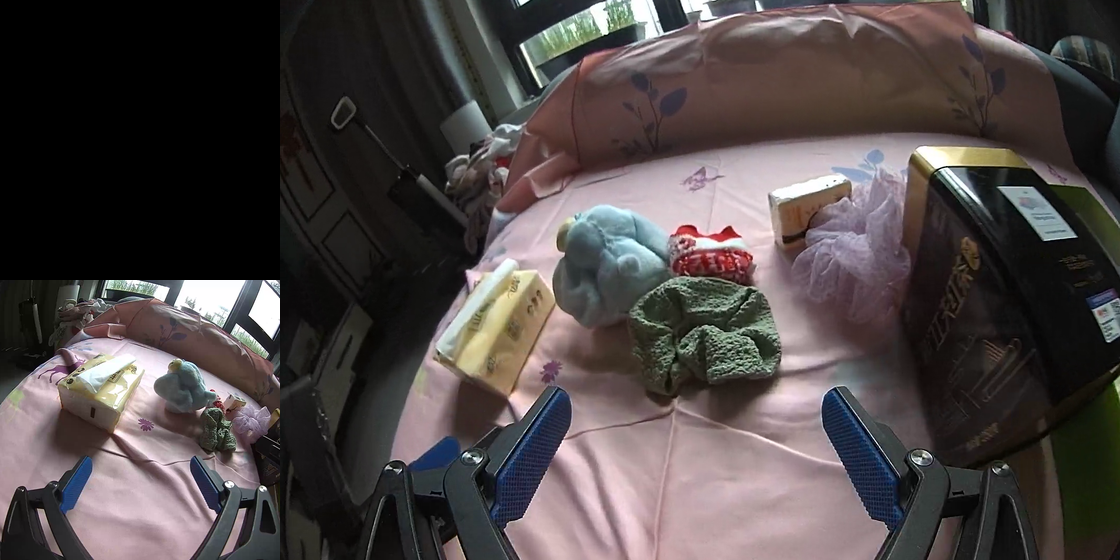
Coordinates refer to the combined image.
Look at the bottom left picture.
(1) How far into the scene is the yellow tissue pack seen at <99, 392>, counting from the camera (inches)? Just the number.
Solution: 5.7
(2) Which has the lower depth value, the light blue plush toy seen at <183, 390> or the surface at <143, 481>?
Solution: surface at <143, 481>
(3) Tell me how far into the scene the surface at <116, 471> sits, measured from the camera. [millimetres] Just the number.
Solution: 146
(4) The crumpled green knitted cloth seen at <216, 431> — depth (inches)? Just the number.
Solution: 8.3
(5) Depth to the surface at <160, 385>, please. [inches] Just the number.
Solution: 8.4
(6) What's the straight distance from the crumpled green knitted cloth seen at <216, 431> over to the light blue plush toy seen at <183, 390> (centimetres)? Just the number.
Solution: 9.7
